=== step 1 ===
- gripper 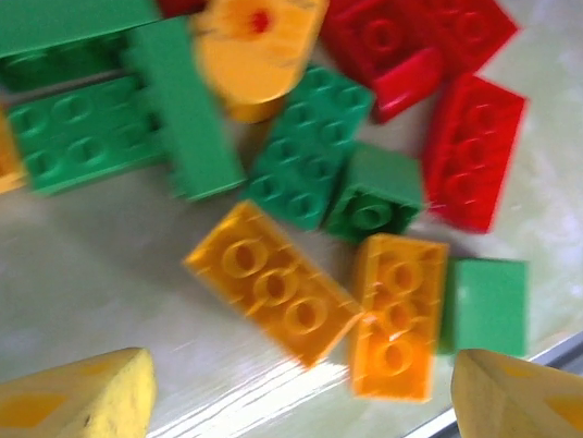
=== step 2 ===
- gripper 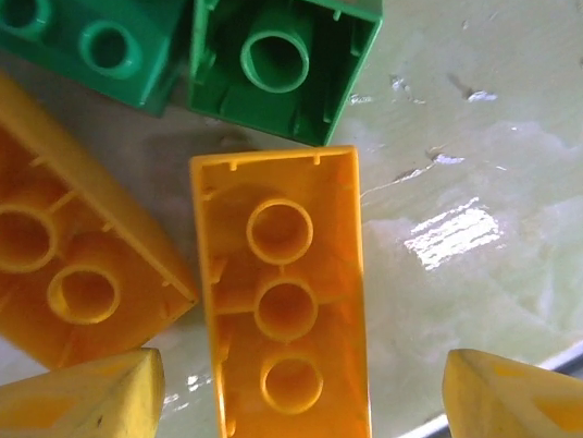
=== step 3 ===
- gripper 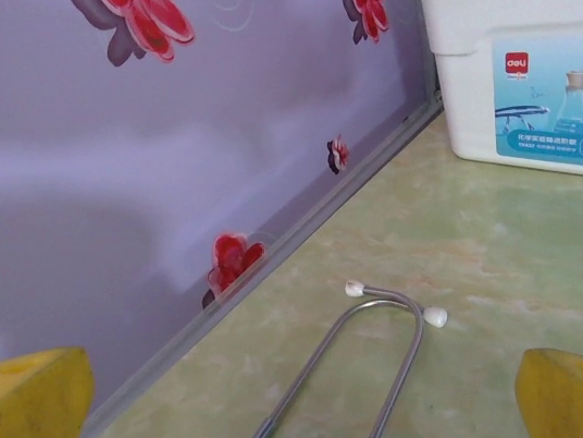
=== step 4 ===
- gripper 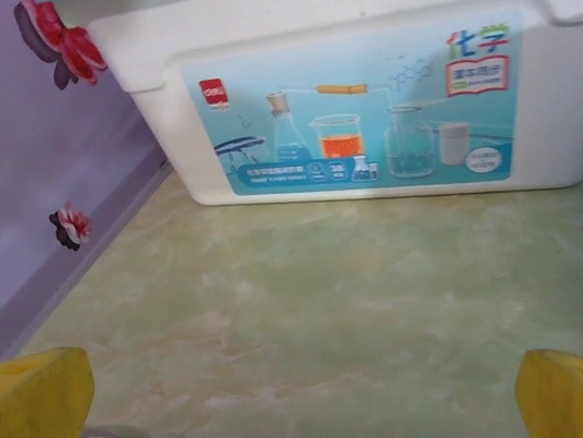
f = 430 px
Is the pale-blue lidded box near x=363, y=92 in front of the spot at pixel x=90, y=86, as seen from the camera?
yes
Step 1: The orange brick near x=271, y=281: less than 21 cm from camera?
yes
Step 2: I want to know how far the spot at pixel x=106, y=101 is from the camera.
9.8 cm
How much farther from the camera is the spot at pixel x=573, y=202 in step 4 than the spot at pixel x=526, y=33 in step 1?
3.2 cm
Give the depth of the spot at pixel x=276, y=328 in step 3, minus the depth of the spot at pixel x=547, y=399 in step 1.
22.3 cm
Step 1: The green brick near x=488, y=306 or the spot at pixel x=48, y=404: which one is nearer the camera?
the spot at pixel x=48, y=404
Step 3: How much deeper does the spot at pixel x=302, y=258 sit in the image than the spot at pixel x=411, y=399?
11.7 cm
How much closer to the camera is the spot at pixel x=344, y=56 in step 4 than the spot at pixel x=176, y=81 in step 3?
10.8 cm
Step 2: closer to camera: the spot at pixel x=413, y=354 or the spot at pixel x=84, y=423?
the spot at pixel x=84, y=423
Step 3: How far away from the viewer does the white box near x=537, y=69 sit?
29.1 cm
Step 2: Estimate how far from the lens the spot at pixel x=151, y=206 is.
10.2 cm
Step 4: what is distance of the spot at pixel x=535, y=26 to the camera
19.0 cm
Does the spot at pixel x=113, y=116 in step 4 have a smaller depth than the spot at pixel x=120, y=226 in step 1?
no
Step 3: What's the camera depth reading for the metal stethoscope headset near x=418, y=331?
24.8 cm
